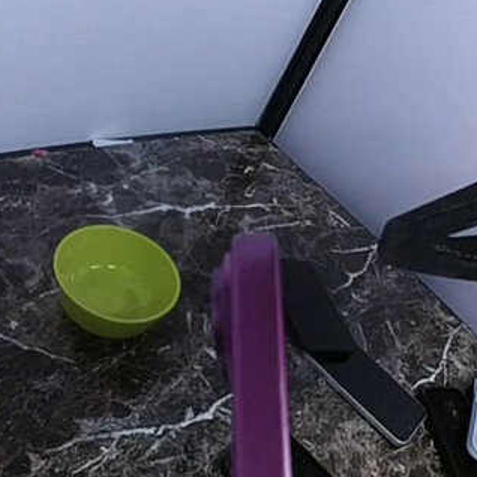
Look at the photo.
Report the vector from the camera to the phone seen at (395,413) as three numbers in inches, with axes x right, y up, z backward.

(5.7, -7.1, -19.7)

